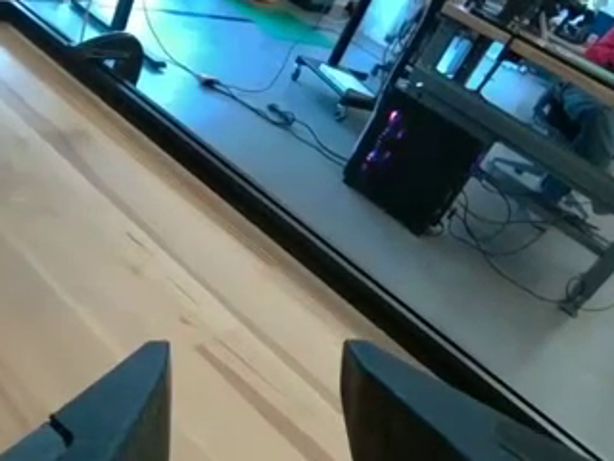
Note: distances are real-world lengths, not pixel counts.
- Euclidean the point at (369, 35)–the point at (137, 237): 4.80 m.
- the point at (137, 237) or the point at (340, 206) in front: The point at (137, 237).
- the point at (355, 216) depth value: 2.86 m.
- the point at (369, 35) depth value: 4.93 m.
